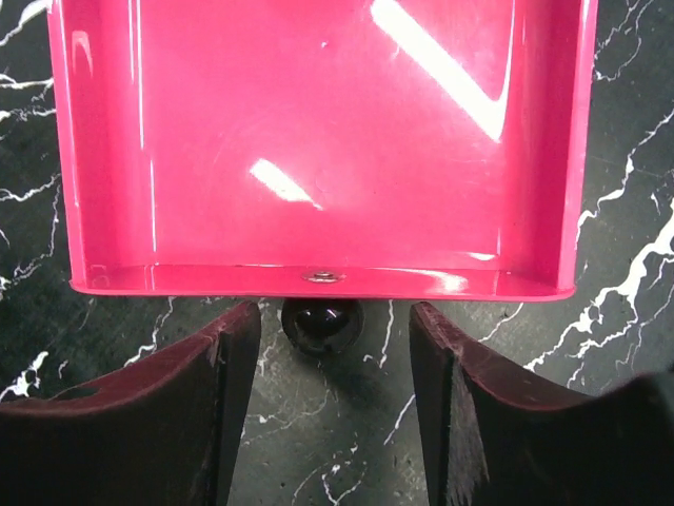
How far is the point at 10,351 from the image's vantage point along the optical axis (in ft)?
0.786

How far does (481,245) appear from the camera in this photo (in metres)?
0.182

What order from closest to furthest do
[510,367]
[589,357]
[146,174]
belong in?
[510,367] → [146,174] → [589,357]

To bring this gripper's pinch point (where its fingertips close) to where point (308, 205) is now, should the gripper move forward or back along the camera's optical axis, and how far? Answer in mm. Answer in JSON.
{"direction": "forward", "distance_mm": 35}

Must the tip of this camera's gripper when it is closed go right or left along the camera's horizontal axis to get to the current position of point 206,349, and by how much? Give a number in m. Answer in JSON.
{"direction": "left", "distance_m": 0.027}

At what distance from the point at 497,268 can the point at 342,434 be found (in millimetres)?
117

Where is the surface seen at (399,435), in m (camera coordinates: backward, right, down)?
(-0.229, 0.032, 0.093)

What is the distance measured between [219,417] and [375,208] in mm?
106

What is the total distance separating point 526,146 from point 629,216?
9.5cm

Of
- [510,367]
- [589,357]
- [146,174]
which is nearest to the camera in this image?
[510,367]

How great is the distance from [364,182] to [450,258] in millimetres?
46

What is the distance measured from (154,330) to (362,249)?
123 millimetres

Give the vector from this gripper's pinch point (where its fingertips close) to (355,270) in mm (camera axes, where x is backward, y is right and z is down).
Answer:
(-34, 9, -12)

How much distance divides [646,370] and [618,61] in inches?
6.32

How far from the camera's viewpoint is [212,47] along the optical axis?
0.177 meters

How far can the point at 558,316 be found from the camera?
0.228 metres

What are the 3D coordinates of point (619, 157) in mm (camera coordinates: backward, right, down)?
(-229, 146, -49)

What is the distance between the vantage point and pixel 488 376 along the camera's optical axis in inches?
3.25

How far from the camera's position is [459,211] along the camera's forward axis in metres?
0.182

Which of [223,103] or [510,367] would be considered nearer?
[510,367]

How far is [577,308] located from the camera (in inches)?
8.94

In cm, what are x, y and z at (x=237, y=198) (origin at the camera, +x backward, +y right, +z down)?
(-18.2, -3.9, -2.1)

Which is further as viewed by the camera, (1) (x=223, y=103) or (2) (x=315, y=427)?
(2) (x=315, y=427)

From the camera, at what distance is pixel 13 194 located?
9.56 inches

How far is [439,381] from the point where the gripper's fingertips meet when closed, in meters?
0.060

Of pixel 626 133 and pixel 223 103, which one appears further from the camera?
pixel 626 133

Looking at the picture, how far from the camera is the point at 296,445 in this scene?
23.1 cm
